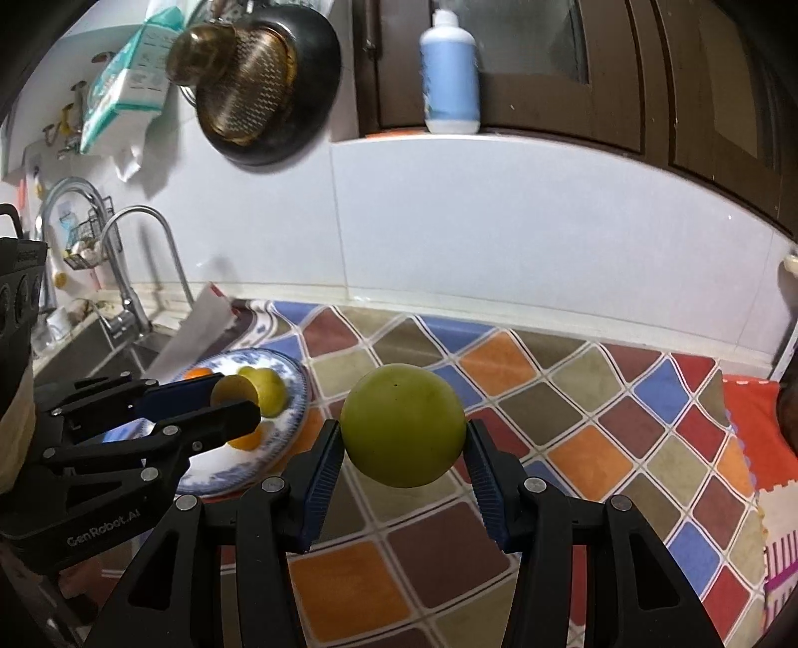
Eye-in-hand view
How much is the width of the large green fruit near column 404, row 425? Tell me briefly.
I'd say 4.7 cm.
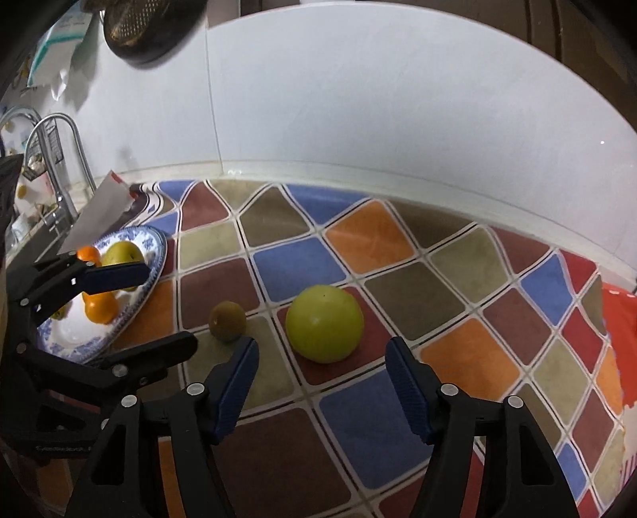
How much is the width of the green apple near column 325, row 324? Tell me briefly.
I'd say 4.8 cm.
